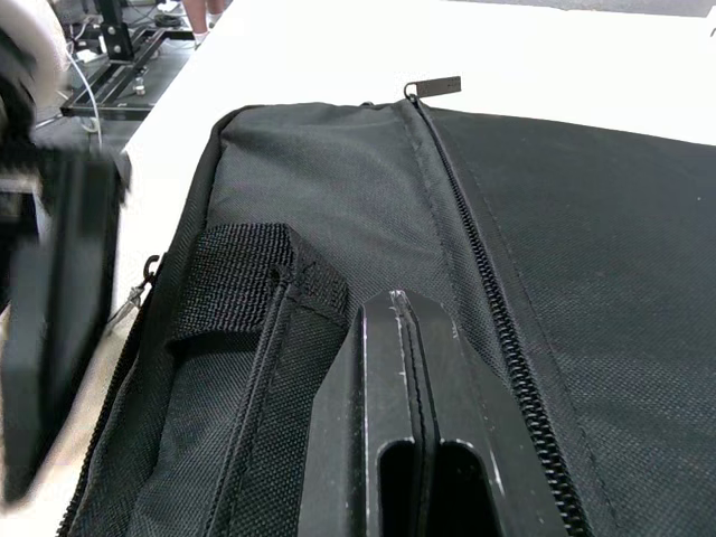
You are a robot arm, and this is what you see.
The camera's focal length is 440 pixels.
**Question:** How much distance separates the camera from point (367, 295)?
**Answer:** 11.1 centimetres

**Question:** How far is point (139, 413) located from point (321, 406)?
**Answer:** 5.1 centimetres

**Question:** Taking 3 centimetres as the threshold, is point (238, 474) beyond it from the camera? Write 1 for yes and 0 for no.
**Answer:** 1

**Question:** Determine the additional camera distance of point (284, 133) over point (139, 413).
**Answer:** 7.7 centimetres

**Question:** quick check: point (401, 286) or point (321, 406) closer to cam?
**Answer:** point (321, 406)

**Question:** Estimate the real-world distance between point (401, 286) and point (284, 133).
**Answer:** 8.8 centimetres

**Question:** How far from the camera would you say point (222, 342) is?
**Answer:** 9.8 centimetres

